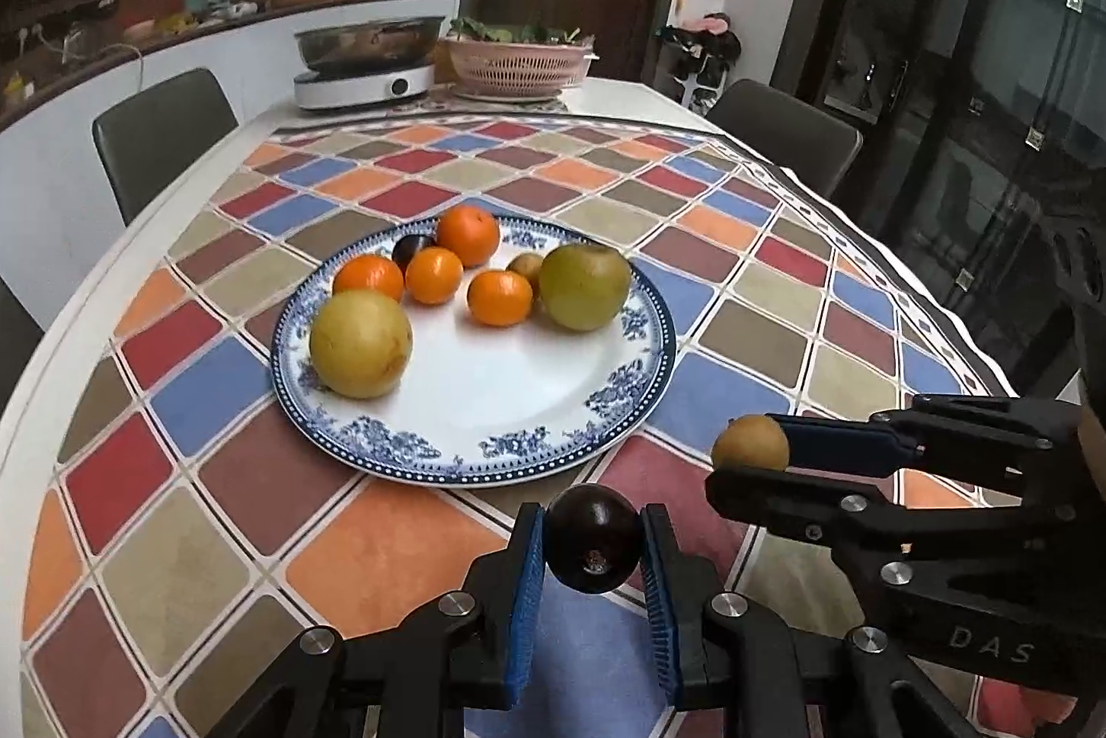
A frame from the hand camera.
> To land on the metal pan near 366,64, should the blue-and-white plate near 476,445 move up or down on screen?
up
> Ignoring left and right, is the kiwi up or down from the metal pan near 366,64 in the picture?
down
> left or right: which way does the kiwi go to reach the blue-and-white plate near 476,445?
left
